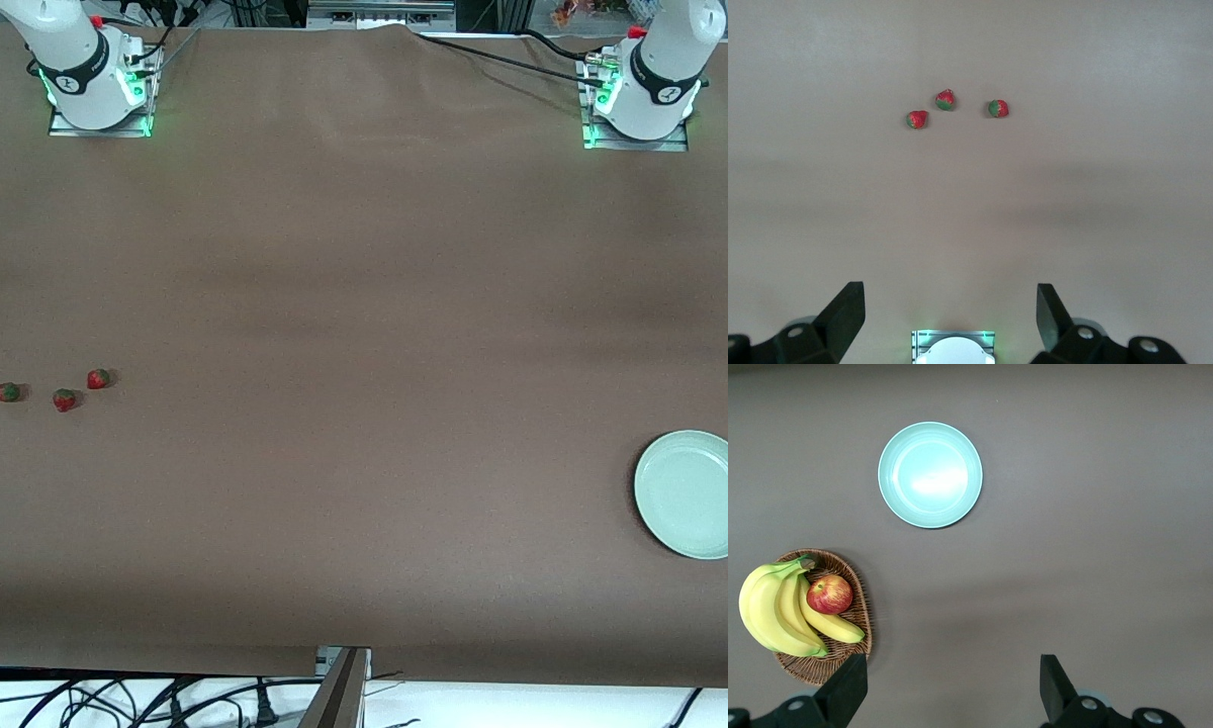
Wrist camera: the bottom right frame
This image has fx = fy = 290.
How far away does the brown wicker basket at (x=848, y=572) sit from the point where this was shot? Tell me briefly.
Looking through the camera, the brown wicker basket at (x=848, y=572) is about 22.3in away.
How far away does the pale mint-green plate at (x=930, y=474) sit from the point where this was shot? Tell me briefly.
Looking through the camera, the pale mint-green plate at (x=930, y=474) is about 22.5in away.
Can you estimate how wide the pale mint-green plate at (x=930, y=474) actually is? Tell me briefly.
Edge to edge, the pale mint-green plate at (x=930, y=474) spans 7.8in.
